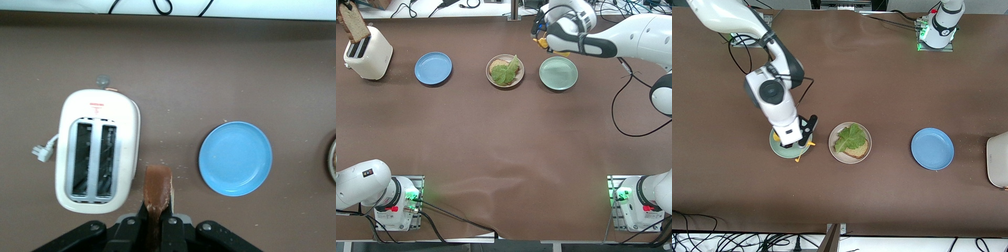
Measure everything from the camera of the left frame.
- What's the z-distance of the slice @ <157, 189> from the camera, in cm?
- I'd say 14.0 centimetres.
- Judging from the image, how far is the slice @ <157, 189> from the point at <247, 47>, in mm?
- I get 526 millimetres.
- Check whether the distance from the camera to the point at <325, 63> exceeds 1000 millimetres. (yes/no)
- no
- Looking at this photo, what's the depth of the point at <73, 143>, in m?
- The depth is 0.345 metres.
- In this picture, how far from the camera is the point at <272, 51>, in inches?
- I'd estimate 21.7 inches.
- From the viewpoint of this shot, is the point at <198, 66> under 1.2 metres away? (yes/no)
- yes
